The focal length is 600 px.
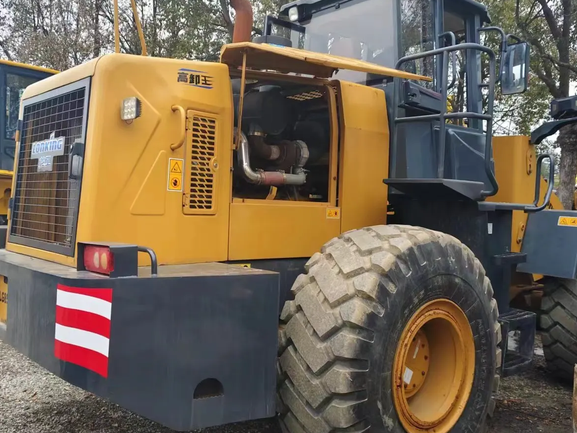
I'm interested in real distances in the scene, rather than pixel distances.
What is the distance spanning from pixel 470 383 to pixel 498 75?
2.24m

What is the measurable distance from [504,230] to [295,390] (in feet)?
8.25

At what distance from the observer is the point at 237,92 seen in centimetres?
344

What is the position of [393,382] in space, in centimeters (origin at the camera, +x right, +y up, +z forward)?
(49, -77, 282)

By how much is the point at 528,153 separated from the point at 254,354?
3.43 metres

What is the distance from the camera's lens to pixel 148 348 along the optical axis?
243 centimetres

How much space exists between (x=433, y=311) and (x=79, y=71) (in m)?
2.24

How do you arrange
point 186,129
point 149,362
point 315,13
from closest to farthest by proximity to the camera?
point 149,362
point 186,129
point 315,13

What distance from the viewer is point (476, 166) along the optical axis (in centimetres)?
449

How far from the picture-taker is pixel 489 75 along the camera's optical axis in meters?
4.21

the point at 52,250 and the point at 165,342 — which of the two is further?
the point at 52,250

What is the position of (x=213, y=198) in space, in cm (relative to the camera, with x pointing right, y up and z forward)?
(-39, 9, 314)

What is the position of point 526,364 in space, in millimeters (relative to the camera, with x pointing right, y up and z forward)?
(1586, -992, 4113)

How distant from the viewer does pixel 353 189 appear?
3773 millimetres

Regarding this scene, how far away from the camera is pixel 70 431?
12.0 ft

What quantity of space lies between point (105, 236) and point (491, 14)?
510 inches

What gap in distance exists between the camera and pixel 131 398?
2.41 metres

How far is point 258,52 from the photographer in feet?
10.3

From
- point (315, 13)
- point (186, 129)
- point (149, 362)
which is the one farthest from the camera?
point (315, 13)

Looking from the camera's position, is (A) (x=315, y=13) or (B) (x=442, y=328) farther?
(A) (x=315, y=13)

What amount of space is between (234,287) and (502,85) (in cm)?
262

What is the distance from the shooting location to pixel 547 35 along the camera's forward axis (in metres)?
15.2

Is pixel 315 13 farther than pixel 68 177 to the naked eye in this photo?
Yes
